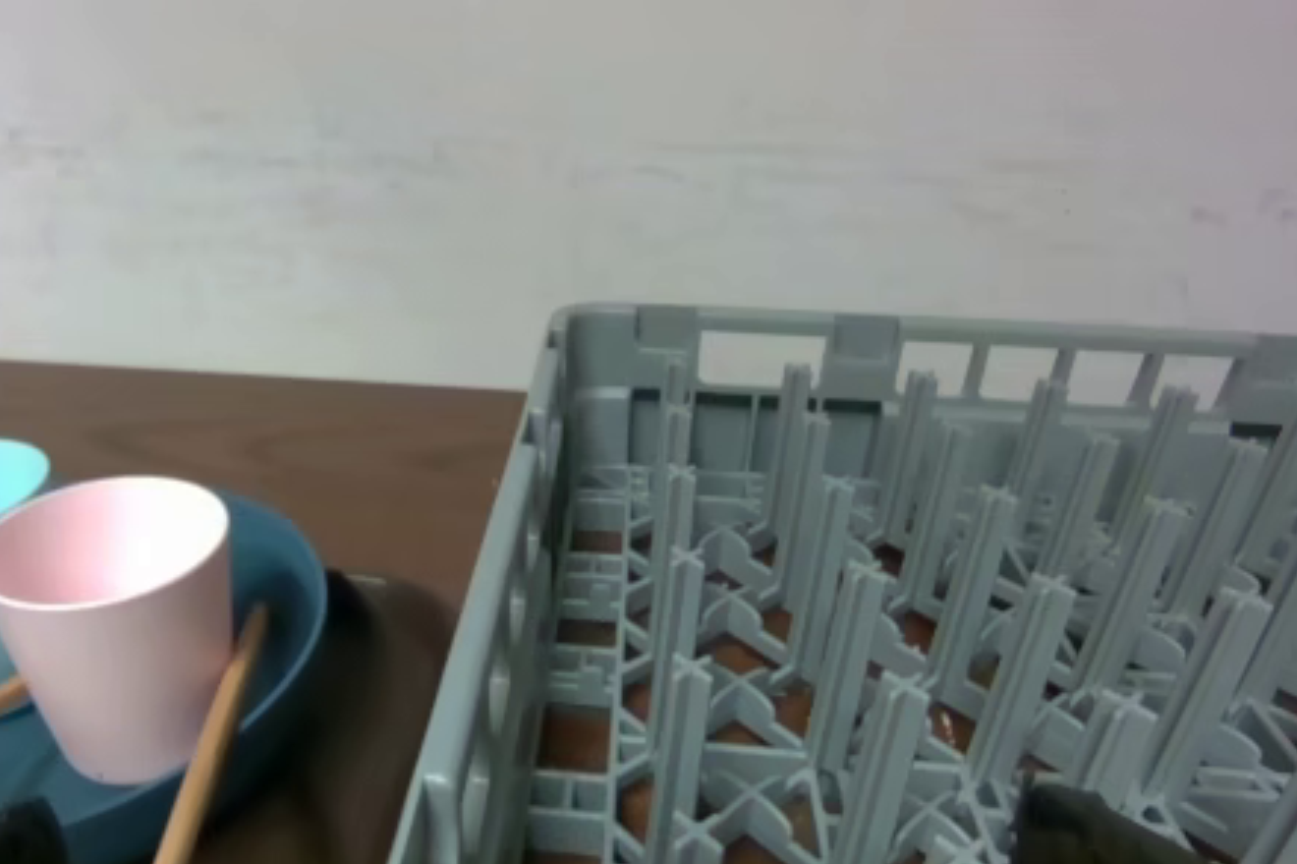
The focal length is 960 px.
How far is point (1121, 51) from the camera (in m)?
0.489
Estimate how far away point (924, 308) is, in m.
0.566
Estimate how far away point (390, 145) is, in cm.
56.2
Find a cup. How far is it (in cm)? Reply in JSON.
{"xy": [104, 561], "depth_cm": 32.8}
